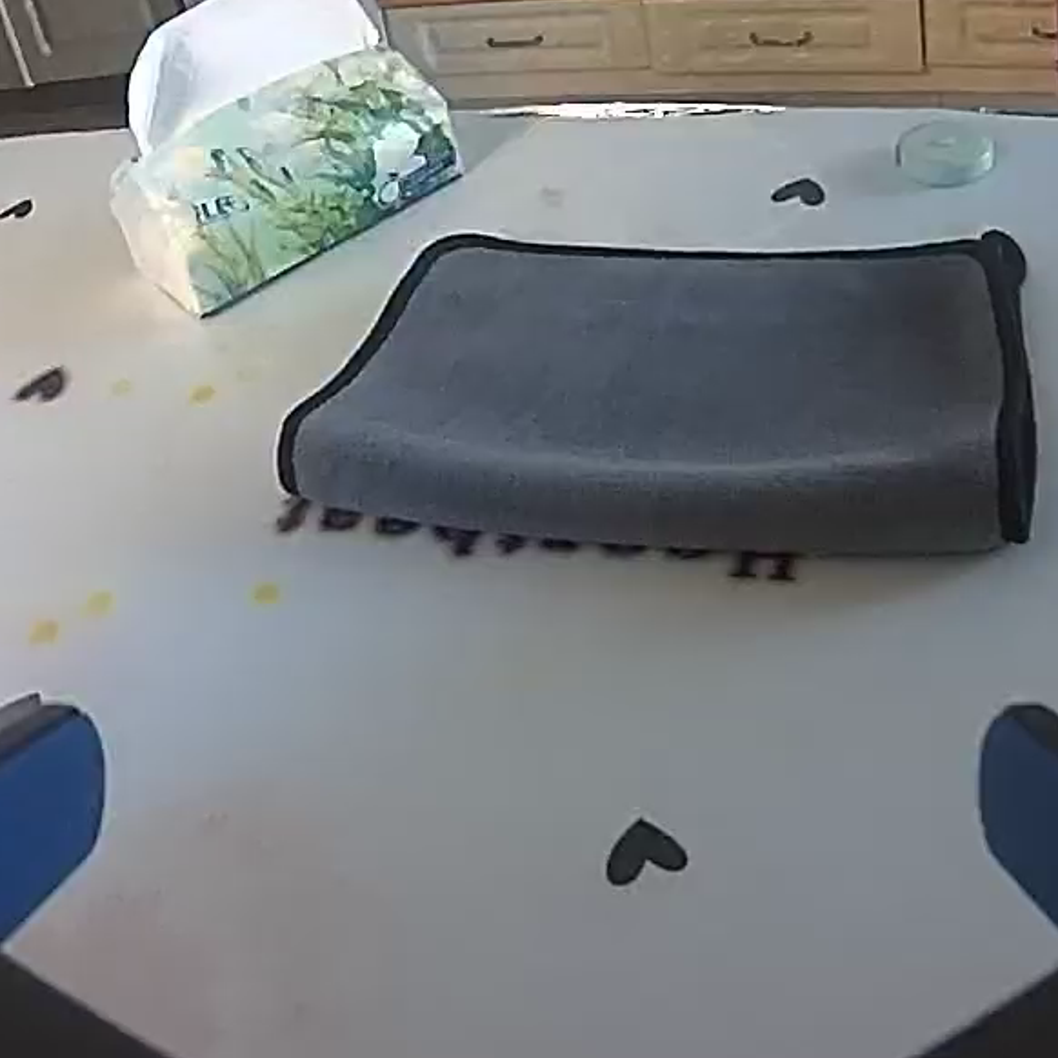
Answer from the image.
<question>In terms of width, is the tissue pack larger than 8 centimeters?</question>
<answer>Yes.</answer>
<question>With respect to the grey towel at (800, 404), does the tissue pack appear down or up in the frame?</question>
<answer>Up.</answer>
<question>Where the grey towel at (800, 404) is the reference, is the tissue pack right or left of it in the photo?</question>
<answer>Left.</answer>
